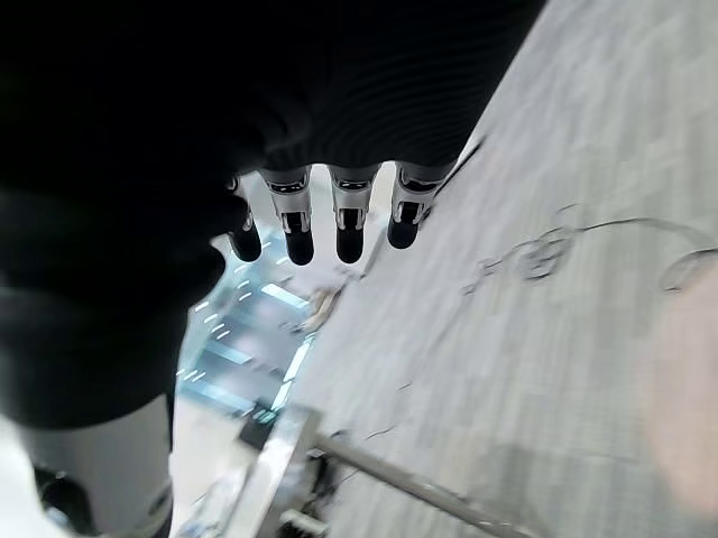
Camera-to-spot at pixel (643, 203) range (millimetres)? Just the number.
938

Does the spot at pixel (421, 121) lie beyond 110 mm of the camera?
no

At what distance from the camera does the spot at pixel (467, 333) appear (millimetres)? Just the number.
1357

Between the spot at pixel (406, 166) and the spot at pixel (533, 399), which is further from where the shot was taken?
spot at pixel (533, 399)

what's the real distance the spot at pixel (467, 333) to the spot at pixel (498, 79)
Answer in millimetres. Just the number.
1381

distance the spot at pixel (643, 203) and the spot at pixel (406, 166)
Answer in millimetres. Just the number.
1155

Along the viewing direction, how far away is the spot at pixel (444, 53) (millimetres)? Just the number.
61

